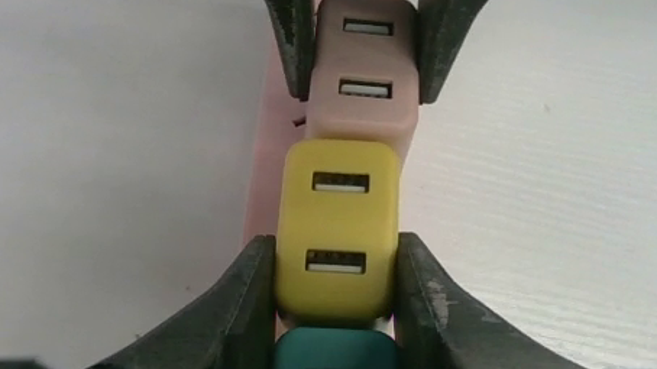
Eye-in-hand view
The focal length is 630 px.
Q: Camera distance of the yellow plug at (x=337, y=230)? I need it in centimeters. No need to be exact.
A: 13 centimeters
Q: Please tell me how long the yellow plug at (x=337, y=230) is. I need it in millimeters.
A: 39 millimeters
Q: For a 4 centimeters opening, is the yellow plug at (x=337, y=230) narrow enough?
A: Yes
